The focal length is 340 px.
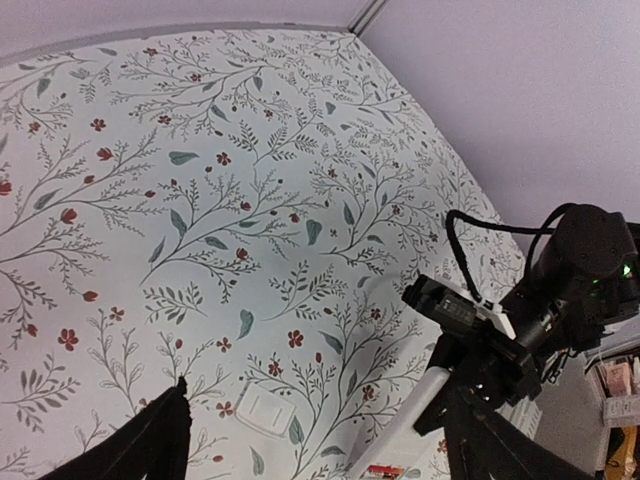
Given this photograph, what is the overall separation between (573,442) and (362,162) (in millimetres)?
713

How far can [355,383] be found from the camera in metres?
0.32

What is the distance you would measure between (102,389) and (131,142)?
23.3 cm

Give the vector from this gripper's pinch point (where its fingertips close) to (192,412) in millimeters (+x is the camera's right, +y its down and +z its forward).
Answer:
(-97, 86, 136)

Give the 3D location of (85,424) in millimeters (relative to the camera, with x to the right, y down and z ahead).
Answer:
(-169, 138, 183)

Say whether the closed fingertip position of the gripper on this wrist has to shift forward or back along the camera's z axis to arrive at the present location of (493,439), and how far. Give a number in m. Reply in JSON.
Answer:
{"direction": "back", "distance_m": 0.031}

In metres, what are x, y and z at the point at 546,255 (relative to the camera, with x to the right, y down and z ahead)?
(0.178, 0.016, 0.224)

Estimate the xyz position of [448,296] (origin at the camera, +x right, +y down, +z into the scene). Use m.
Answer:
(0.085, 0.040, 0.209)

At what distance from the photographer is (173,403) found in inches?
3.25

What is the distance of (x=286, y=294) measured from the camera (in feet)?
1.05

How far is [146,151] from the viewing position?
30.6 cm

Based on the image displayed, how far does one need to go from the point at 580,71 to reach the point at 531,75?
0.346ft

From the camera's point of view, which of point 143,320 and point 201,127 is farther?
point 201,127

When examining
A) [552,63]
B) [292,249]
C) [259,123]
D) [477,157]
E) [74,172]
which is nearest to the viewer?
[74,172]

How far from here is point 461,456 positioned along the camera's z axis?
0.08 meters

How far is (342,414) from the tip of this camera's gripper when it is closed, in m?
0.23

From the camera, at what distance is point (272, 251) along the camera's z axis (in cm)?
33.4

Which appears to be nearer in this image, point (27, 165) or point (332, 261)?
point (27, 165)

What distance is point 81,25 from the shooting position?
1.016 ft

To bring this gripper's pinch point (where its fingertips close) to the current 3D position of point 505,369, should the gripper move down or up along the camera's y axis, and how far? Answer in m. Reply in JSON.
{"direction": "down", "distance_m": 0.050}

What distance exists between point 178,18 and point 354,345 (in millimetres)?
507

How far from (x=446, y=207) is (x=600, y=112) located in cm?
38.8

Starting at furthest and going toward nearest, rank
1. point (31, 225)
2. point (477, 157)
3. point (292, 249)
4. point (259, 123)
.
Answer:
1. point (477, 157)
2. point (259, 123)
3. point (292, 249)
4. point (31, 225)

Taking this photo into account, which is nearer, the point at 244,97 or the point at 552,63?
the point at 244,97

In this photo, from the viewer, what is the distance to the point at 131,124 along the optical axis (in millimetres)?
309

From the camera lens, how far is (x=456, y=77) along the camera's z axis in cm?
65.0

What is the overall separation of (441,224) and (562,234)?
0.31 metres
